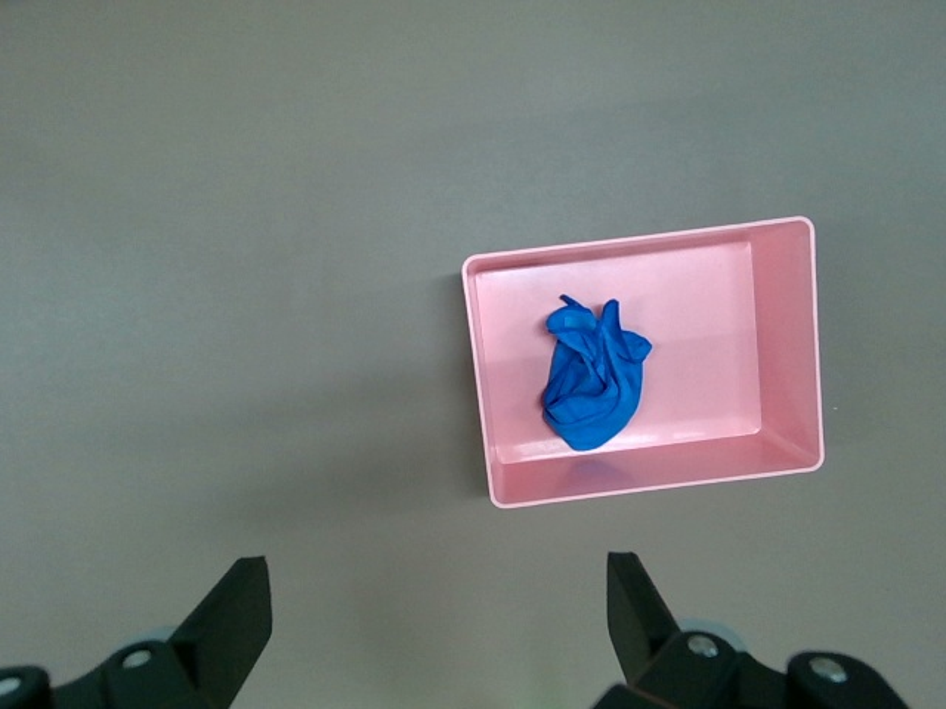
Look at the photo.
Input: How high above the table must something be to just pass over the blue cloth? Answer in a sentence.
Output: It reaches 0.044 meters.
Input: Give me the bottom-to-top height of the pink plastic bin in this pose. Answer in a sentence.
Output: It's 0.077 meters tall.
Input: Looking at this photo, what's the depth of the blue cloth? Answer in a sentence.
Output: I'd estimate 0.589 meters.
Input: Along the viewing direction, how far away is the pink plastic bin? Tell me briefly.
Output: Around 0.630 meters.
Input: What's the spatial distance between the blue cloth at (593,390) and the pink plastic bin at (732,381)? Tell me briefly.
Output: About 0.168 meters apart.
